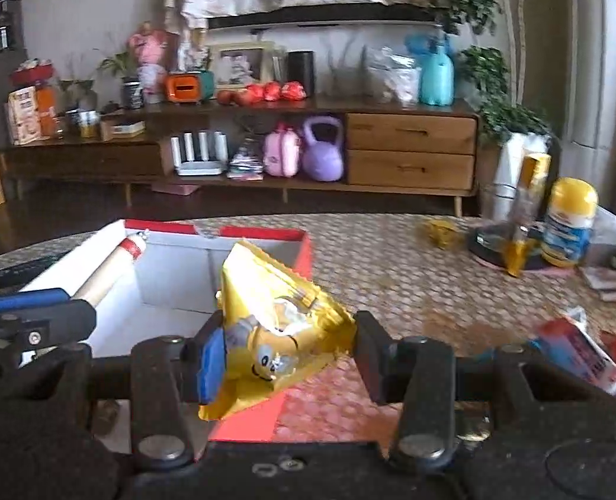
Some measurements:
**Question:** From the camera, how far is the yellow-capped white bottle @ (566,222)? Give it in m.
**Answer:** 0.47 metres

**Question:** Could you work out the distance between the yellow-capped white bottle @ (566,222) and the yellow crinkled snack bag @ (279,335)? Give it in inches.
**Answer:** 19 inches

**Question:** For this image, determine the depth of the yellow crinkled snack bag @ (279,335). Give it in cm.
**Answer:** 13 centimetres

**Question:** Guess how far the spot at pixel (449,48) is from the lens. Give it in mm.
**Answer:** 1561 millimetres

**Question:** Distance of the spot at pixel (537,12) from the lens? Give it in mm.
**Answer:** 1373 millimetres

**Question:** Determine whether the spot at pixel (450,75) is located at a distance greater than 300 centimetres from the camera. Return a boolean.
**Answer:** false

